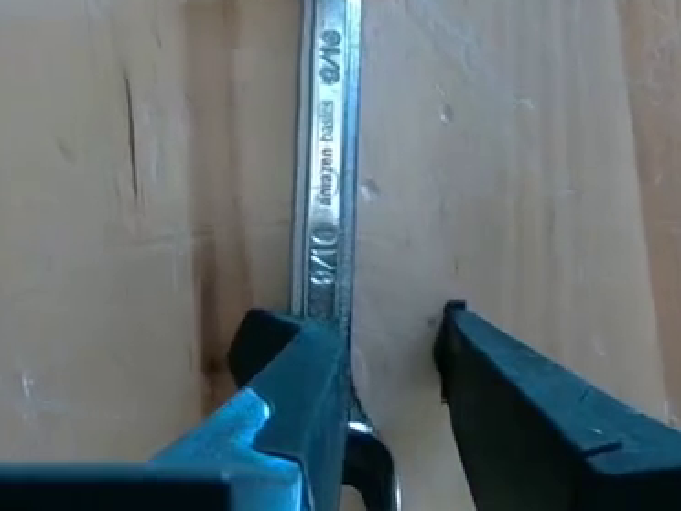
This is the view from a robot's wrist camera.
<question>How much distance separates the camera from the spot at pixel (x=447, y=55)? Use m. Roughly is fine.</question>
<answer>The spot at pixel (x=447, y=55) appears at a camera distance of 0.11 metres.</answer>
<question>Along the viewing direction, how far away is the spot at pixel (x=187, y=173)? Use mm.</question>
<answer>The z-distance from the camera to the spot at pixel (x=187, y=173) is 98 millimetres.</answer>
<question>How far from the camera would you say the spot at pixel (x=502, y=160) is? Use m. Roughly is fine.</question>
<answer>Relative to the camera, the spot at pixel (x=502, y=160) sits at a depth of 0.11 metres.</answer>
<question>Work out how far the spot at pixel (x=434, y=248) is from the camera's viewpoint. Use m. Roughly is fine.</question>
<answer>Looking through the camera, the spot at pixel (x=434, y=248) is about 0.10 metres away.</answer>
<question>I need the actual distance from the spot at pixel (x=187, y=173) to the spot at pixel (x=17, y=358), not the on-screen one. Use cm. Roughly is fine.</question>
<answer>The spot at pixel (x=17, y=358) lies at a distance from the spot at pixel (x=187, y=173) of about 4 centimetres.</answer>
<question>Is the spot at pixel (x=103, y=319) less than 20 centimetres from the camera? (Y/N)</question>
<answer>Y</answer>
